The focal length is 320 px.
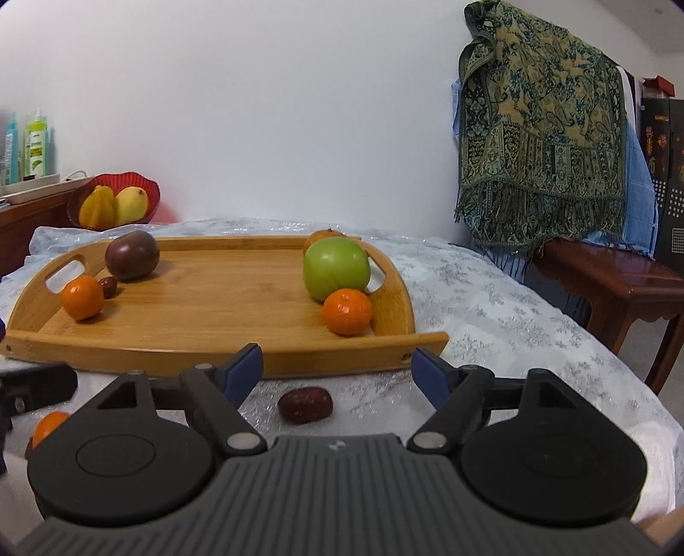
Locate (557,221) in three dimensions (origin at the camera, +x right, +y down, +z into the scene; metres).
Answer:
(0.529, -0.124, 0.633)

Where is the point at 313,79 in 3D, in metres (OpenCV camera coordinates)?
(-0.057, -0.442, 0.631)

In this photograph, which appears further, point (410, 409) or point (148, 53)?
point (148, 53)

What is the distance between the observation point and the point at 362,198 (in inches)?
29.09

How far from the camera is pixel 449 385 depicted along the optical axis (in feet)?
0.314

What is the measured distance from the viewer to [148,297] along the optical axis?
26.7cm

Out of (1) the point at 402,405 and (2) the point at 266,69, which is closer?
(1) the point at 402,405

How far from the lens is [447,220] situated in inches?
30.53

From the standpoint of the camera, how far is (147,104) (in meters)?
0.599

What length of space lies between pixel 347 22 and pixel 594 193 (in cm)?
76.5

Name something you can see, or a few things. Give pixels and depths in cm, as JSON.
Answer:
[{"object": "dark red date", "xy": [305, 404], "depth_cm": 16.4}, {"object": "bamboo handled tray", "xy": [222, 307], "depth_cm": 26.5}]

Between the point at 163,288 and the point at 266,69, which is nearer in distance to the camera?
the point at 163,288

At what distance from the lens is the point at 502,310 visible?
1.058ft

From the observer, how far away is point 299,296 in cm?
29.4

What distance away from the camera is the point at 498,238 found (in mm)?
627

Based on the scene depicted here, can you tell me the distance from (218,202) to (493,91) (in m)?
0.718

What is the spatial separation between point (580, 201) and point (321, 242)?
2.458 ft

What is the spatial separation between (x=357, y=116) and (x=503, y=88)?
1.170ft
